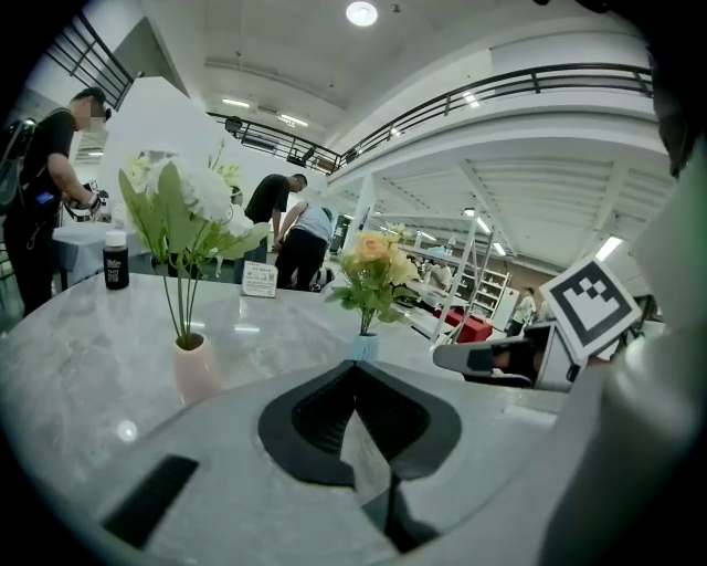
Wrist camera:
* **pixel (430, 221) camera distance:** 7 ft
* **pixel (435, 137) depth estimate:** 5 ft
* **pixel (443, 185) or pixel (366, 143) farther away:** pixel (366, 143)
